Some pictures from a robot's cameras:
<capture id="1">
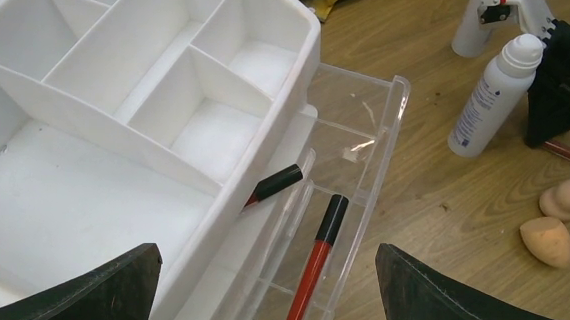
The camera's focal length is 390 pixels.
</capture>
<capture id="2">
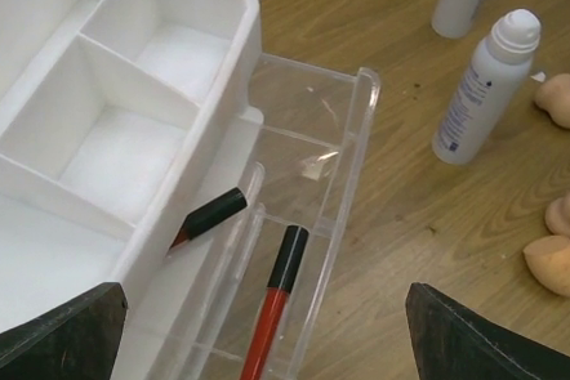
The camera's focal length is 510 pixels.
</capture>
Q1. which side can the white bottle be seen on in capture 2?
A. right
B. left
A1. A.

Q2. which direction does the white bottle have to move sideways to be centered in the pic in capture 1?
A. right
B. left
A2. B.

